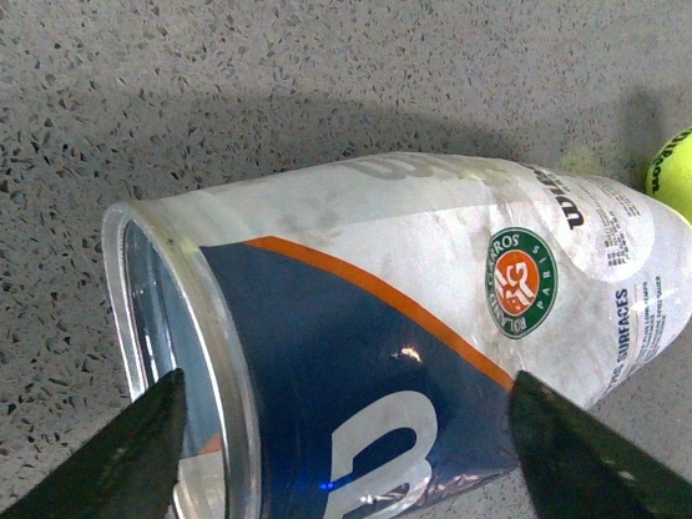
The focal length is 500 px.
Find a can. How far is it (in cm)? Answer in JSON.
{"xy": [349, 311], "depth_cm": 9.3}
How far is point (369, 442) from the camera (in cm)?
9.2
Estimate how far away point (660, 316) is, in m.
0.168
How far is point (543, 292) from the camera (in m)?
0.132
